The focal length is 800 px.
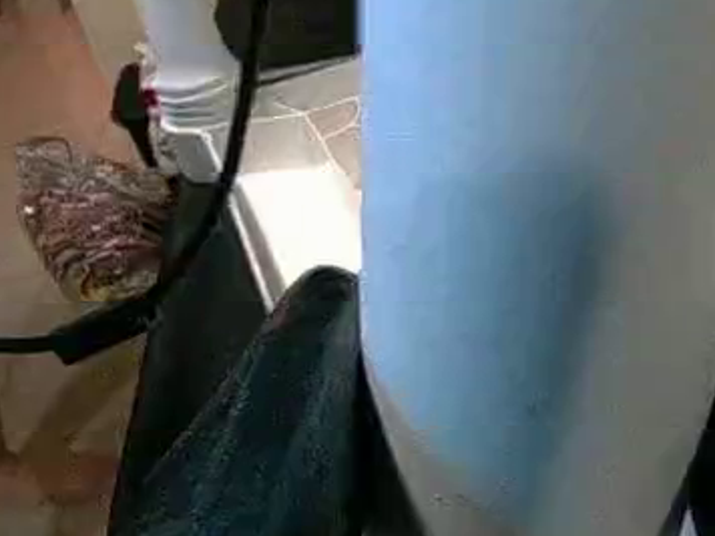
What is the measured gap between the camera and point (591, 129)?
0.203ft

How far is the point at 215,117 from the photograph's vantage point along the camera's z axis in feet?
1.359

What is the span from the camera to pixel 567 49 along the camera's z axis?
60 mm

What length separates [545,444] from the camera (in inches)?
3.01
